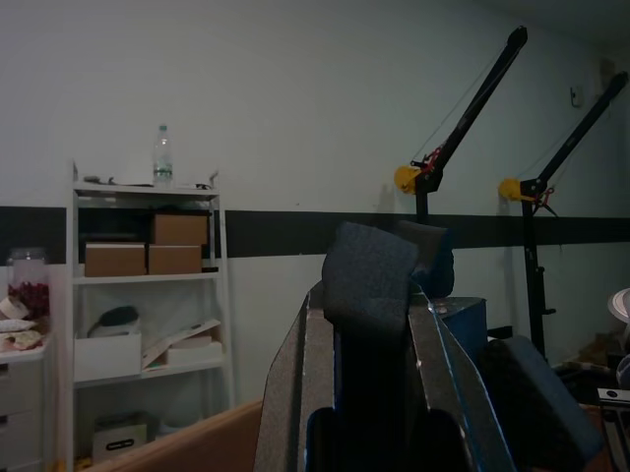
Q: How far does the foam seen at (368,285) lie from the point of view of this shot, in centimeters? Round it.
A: 8 centimeters
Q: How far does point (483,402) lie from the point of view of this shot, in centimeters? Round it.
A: 7 centimeters
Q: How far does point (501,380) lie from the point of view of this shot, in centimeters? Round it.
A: 12 centimeters
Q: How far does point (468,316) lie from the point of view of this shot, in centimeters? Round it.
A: 12 centimeters
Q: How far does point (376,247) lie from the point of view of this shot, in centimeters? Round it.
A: 9 centimeters
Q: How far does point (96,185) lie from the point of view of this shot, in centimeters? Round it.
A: 130 centimeters
